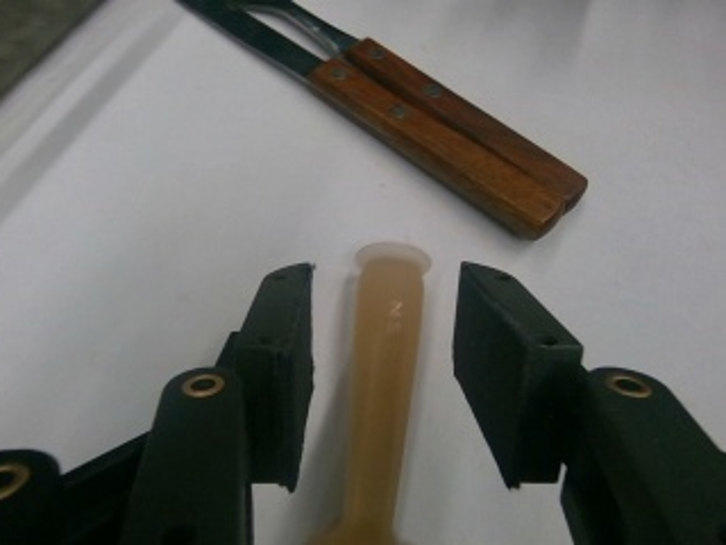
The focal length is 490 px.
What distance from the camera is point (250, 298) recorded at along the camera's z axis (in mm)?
138

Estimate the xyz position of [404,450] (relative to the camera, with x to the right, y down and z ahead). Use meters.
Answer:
(0.010, 0.045, 0.124)

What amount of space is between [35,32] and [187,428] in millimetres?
173

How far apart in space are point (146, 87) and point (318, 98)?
6.2 cm

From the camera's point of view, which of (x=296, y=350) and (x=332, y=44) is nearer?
(x=296, y=350)

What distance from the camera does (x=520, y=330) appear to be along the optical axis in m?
0.076

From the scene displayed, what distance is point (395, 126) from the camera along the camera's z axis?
16.0cm

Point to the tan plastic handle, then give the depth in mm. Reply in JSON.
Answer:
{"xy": [386, 375], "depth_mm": 130}

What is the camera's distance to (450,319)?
14.2 cm

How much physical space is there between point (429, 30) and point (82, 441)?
19.2 centimetres

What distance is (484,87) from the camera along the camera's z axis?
0.190 meters

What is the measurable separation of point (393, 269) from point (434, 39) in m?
0.110

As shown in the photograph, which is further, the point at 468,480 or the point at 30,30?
the point at 30,30

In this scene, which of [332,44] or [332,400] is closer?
[332,400]

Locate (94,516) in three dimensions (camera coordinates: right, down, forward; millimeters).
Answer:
(-34, 31, 61)

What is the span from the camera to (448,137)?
0.519ft

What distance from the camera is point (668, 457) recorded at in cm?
5.7

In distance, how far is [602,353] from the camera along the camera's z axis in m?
0.142
